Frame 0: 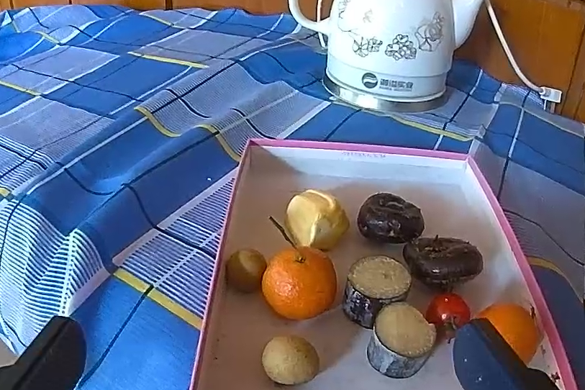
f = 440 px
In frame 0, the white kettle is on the right.
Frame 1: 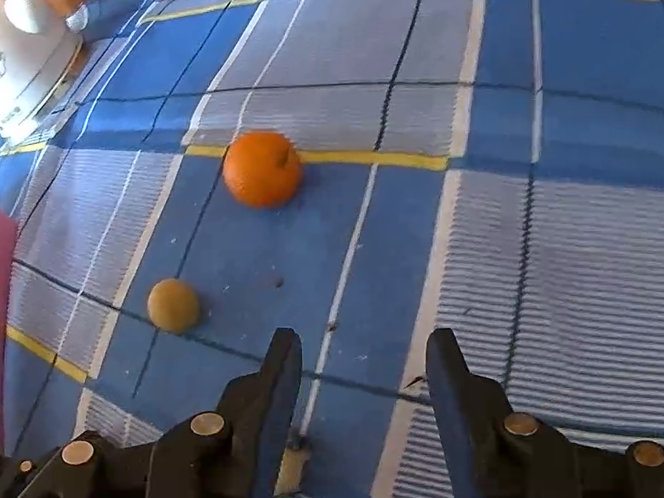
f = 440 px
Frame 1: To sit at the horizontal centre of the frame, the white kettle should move right.
